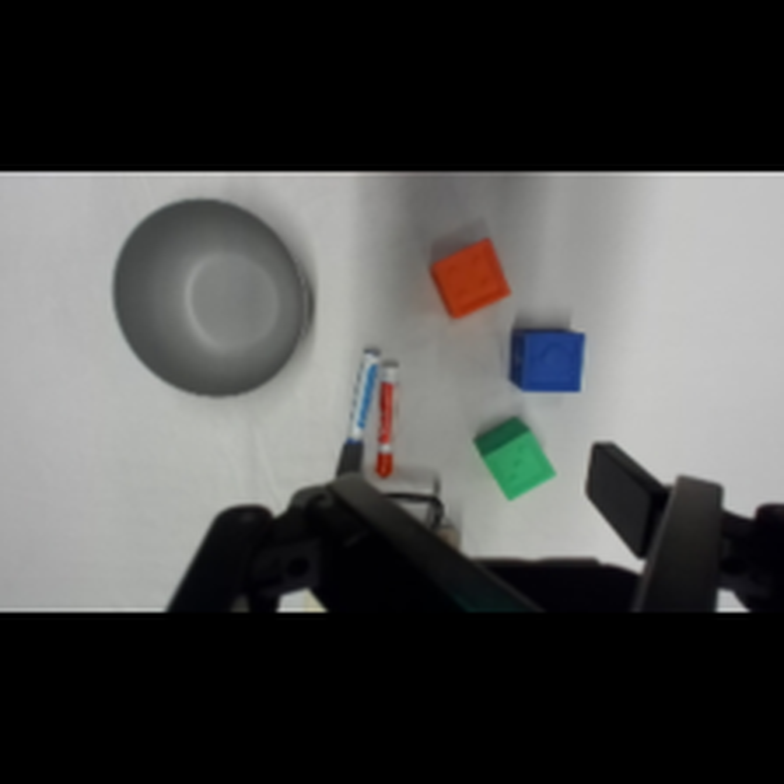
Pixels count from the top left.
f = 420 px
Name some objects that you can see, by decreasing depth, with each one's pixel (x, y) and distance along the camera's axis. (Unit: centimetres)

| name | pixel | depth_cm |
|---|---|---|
| red marker | [390, 376] | 43.8 |
| gray bowl | [208, 295] | 43.6 |
| blue marker | [369, 369] | 43.6 |
| green cube | [512, 456] | 41.1 |
| blue cube | [540, 358] | 38.8 |
| orange cube | [470, 281] | 38.3 |

